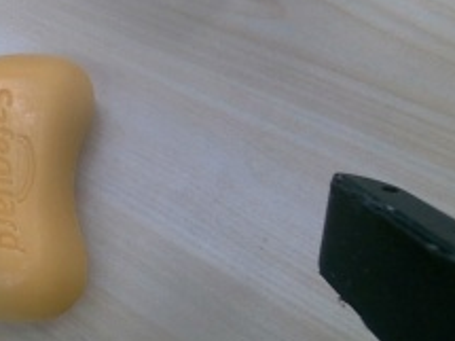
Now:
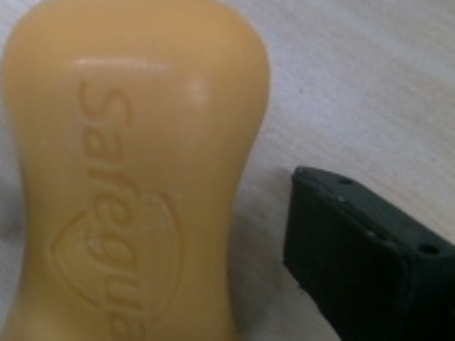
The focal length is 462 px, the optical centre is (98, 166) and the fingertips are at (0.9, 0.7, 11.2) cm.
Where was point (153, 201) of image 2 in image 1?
[19, 140]
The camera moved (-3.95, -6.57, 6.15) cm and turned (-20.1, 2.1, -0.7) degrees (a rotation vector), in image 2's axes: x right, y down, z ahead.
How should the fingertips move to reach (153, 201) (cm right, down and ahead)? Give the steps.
Match in image 1: (19, 140)
Lens distortion: small
With the camera's turn undone = (19, 140) rotated by (20.1, -2.1, 0.7) degrees = (-5, -35)
Shift in y = -35 − 201 = -236 px
Pixels from centre = -35 − 166 = -201 px
Depth = (focal length × move down − pixels from centre × move ahead) ÷ shift = (462 × (-6.57) − (-201) × 6.15) ÷ (-236) = (-3035.34 − (-1236.15)) ÷ (-236) = -1799.19 ÷ (-236) = 7.6 cm
Right of the camera = (x − centre x) × depth ÷ focal length = (153 − 98) × 7.6 ÷ 462 = 0.9 cm
Down from the camera = (y − centre y) × depth ÷ focal length = (201 − 166) × 7.6 ÷ 462 = 0.6 cm
From the fingertips = (right, down, depth) − fingertips = (0.9, 0.6, 7.6) − (0.9, 0.7, 11.2) = (0.0, -0.1, -3.6) cm
Would the fingertips close on that exact spot? maybe
